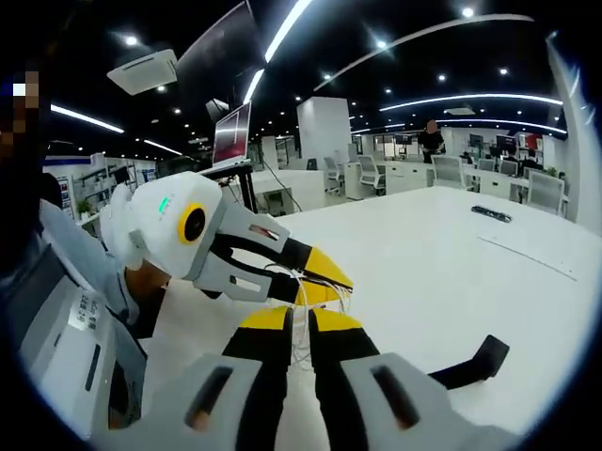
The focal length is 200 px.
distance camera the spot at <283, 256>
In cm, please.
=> About 16 centimeters
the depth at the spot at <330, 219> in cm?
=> About 52 centimeters
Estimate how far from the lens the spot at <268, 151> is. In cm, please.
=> About 548 centimeters
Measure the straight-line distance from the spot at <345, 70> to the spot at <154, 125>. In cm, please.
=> About 483 centimeters
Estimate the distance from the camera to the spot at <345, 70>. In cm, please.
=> About 297 centimeters
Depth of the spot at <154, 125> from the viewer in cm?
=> About 374 centimeters
